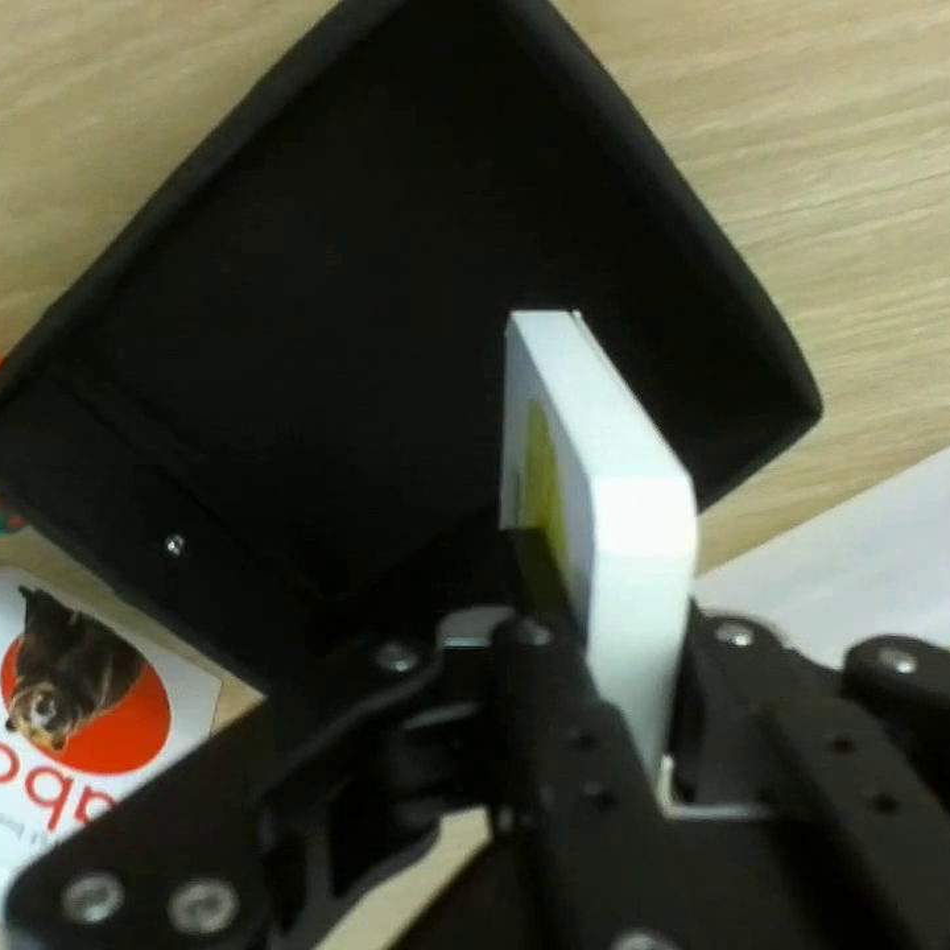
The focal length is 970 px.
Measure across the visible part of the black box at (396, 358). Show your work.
Actual size ≈ 17.0 cm
Opposite edges: (112, 586), (660, 148)
Apparent size = √((660 − 112)² + (586 − 148)²) = 702 px
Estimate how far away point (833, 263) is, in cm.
27.6
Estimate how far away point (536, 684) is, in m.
0.112
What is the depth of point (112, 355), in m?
0.284
